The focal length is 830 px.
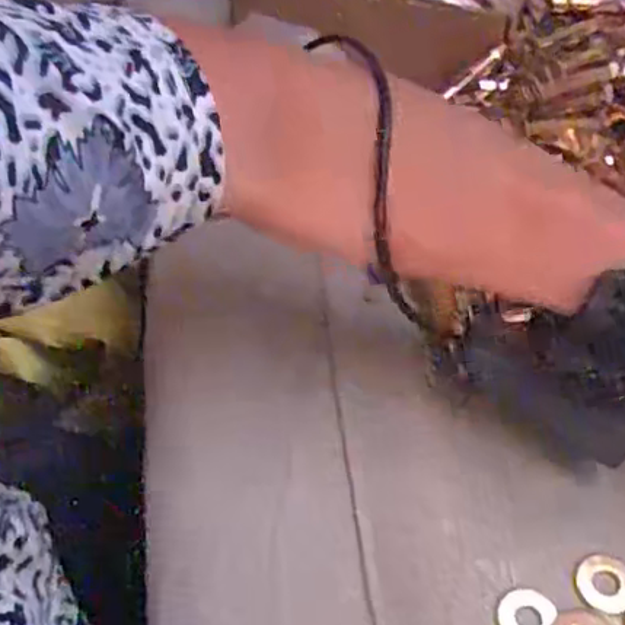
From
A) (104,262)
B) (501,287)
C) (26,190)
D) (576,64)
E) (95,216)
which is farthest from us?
(576,64)

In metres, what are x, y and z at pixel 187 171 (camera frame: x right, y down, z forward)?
(-0.036, -0.041, 0.241)

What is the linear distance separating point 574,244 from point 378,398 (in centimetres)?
9.2

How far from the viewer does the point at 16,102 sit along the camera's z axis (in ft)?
0.666

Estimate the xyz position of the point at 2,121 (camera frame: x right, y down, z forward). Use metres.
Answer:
(-0.074, -0.046, 0.199)

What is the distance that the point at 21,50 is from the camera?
205mm

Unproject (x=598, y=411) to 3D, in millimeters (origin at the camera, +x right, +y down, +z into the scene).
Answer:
(102, 35, 294)

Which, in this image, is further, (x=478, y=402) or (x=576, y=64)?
(x=576, y=64)

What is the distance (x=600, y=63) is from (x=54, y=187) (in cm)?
30.5

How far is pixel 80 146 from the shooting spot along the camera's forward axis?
21.6 centimetres

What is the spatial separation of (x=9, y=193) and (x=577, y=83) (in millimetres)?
289

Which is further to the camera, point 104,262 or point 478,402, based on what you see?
point 478,402

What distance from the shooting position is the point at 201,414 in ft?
1.033

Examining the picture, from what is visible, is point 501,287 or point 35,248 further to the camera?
point 501,287

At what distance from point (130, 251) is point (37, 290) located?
0.036 metres

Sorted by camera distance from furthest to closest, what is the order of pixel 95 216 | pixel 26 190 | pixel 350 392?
pixel 350 392 > pixel 95 216 > pixel 26 190

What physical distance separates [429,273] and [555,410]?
2.83 inches

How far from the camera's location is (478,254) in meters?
0.274

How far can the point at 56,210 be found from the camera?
216 mm

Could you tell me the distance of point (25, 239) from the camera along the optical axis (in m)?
0.216

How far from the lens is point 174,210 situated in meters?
0.246

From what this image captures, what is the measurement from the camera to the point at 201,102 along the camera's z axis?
0.243m

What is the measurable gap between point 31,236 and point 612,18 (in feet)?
1.150
